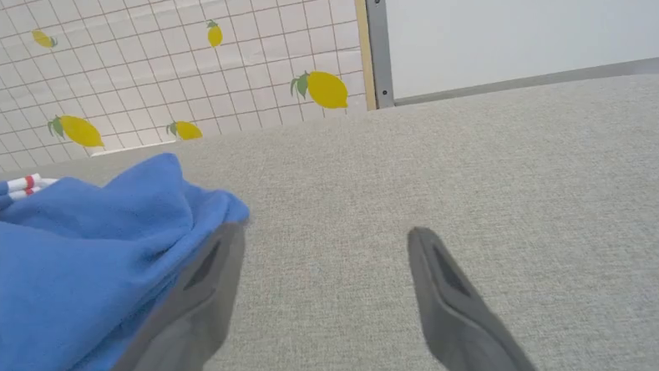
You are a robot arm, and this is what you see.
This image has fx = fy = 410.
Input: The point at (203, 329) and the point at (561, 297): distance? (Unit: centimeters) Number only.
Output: 17.5
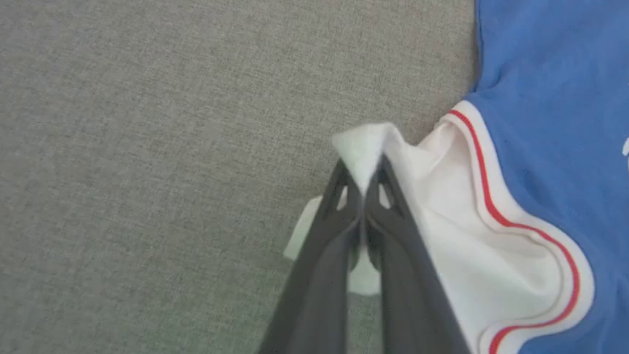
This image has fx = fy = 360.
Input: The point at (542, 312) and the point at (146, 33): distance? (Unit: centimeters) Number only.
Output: 20.7
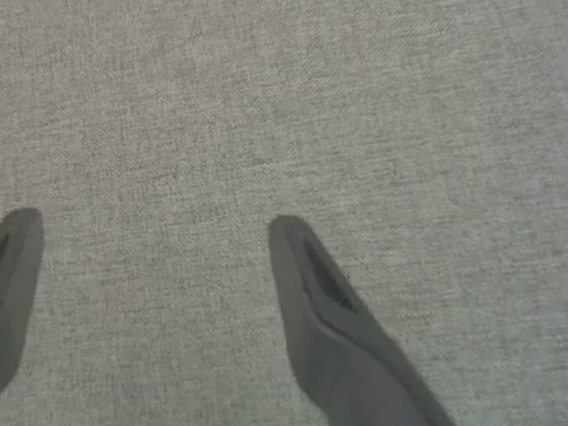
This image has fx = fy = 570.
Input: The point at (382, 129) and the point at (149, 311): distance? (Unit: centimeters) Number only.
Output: 7.4
